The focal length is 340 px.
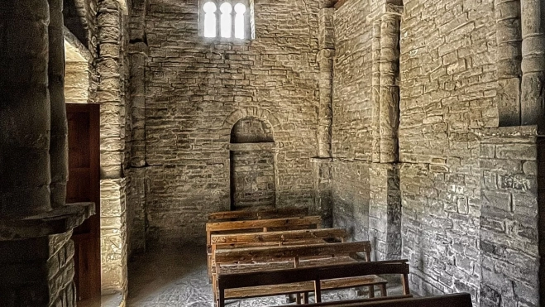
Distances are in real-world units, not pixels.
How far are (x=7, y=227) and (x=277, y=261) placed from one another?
3.72 meters

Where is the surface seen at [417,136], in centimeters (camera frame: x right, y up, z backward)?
(231, 26, -545)

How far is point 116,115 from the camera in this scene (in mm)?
5230

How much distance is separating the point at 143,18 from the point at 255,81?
2819mm

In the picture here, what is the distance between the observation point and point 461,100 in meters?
4.52

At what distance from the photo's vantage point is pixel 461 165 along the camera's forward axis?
14.8 feet

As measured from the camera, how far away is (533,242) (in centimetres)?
308

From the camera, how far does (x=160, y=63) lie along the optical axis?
7.80 meters

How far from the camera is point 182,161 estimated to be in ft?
26.1

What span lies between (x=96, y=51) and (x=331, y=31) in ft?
17.8

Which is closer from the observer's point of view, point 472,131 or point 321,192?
point 472,131

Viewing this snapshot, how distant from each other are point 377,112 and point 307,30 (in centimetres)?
355

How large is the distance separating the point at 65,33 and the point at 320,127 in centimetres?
597

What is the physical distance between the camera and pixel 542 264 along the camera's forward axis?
303cm

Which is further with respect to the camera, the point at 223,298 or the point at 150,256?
the point at 150,256

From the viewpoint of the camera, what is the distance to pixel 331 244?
464 cm

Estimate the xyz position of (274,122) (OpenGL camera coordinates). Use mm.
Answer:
(41, 758, -8445)

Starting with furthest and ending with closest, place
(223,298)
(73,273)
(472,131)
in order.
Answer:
(472,131) > (223,298) > (73,273)

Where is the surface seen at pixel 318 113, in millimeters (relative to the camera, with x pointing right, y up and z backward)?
(1177, 1008, -8656)

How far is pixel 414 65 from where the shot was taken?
5.53 meters

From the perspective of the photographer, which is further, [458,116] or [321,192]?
[321,192]

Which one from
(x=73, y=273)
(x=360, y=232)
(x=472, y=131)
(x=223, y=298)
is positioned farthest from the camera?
(x=360, y=232)

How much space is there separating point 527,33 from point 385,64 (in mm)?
2819
